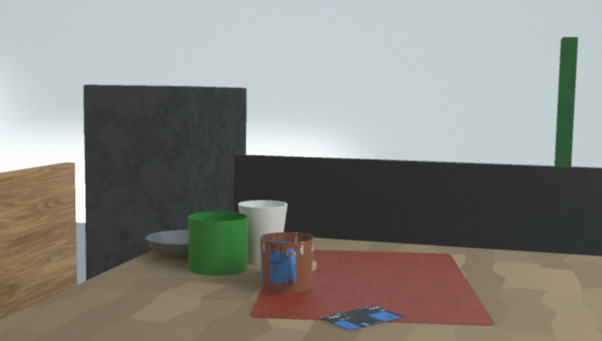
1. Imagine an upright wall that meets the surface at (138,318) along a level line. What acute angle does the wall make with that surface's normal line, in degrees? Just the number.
0
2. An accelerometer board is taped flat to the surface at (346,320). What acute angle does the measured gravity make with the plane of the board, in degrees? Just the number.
90
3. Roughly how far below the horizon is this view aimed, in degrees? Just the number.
6
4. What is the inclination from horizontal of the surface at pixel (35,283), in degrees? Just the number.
90
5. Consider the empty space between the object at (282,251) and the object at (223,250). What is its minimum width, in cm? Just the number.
6.2
